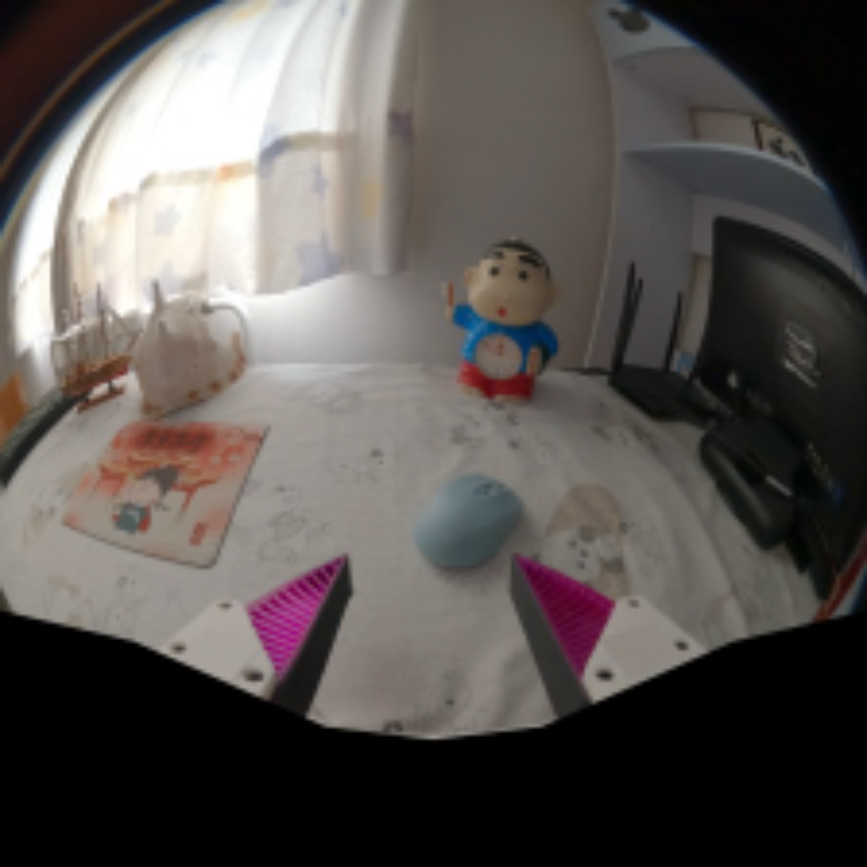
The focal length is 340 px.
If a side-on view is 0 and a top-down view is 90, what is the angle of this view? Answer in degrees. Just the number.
34
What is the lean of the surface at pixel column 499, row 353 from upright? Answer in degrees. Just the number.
0
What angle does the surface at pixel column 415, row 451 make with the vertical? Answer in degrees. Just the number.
90
